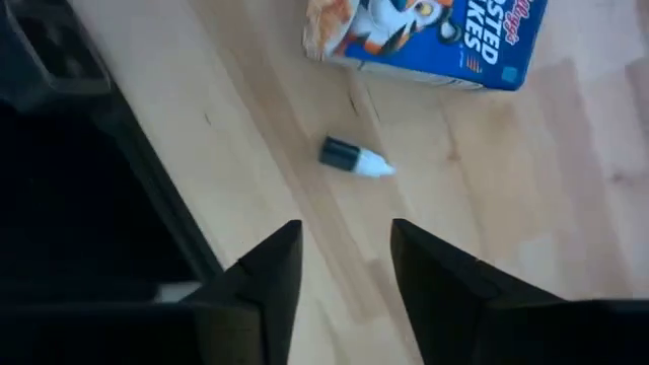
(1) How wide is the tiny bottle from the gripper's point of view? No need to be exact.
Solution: Around 17 millimeters
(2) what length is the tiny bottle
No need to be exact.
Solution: Around 51 millimeters
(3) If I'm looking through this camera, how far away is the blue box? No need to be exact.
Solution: Around 167 millimeters
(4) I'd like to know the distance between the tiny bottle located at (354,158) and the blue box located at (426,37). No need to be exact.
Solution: Around 79 millimeters
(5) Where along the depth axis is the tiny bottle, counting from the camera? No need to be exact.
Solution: Around 207 millimeters
